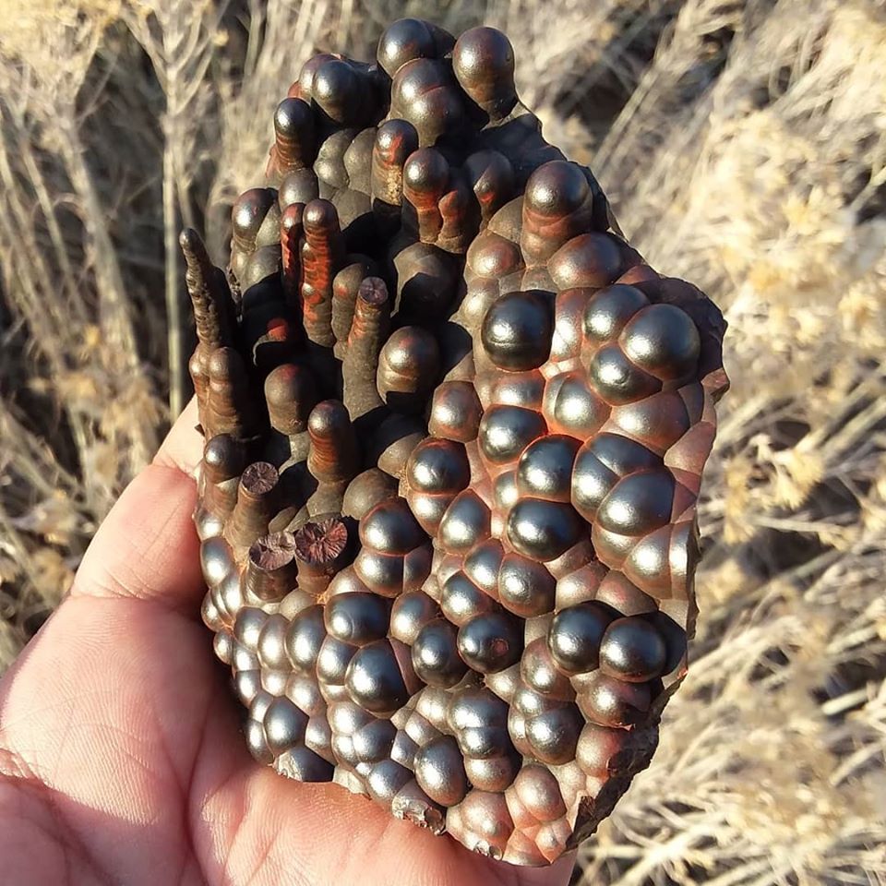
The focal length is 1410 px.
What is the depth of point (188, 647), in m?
0.263
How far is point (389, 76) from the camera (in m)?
0.242
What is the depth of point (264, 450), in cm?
24.6
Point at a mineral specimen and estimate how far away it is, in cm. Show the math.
Location: (446, 452)
Endpoints: (394, 26), (504, 859)
Apparent size = √((504 − 394)² + (859 − 26)²) = 840 px
Real size ≈ 13.5 cm
Depth = focal length × real size / apparent size = 1410 × 13.5 / 840 = 22.7 cm
